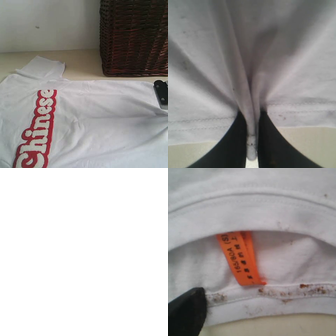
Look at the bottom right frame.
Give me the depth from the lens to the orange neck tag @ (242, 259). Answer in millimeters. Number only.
102
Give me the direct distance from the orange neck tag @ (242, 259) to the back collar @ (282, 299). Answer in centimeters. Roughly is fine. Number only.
4
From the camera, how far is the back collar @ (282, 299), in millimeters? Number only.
116
